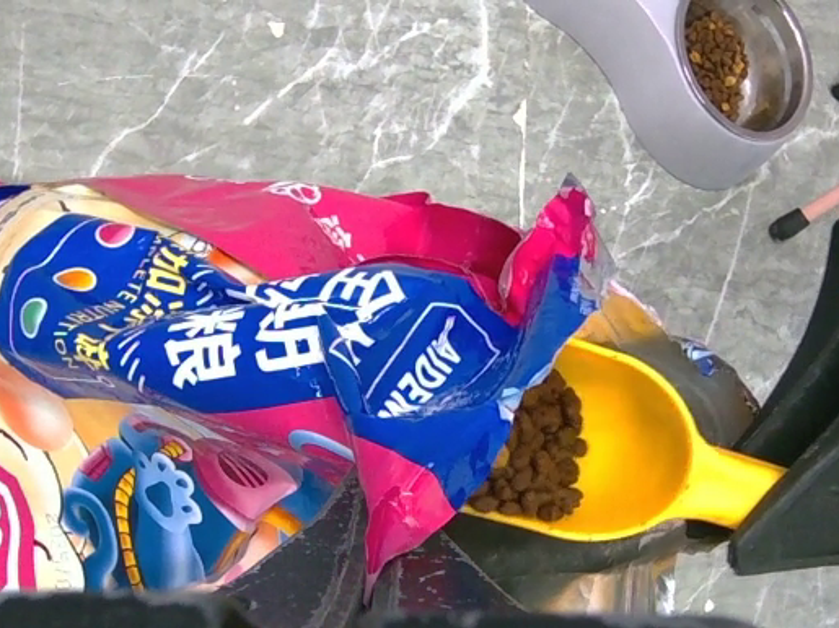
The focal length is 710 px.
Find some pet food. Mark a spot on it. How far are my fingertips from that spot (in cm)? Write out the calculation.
Where the fingertips would meet: pixel (387, 477), depth ≈ 14.9 cm
Pet food: pixel (527, 488), depth ≈ 21.3 cm
Forward = object depth − fingertip depth = 21.3 − 14.9 = 6.4 cm
Right of the fingertips ≈ 3.9 cm
Down from the fingertips ≈ 1.1 cm
Total distance = √(forward² + right² + down²) = √(6.4² + 3.9² + 1.1²) = 7.6 cm
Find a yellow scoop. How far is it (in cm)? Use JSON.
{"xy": [655, 479], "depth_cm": 21.6}
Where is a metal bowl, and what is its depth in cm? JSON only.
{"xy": [776, 90], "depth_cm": 55.1}
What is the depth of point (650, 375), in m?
0.210
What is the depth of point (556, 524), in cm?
21.8
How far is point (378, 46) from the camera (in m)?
0.467
